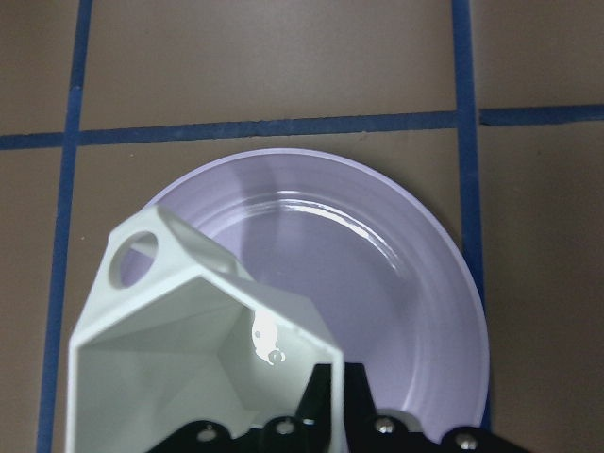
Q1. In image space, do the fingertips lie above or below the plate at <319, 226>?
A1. below

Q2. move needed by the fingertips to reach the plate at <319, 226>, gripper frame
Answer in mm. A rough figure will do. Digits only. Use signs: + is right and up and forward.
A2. [-4, 50, 80]

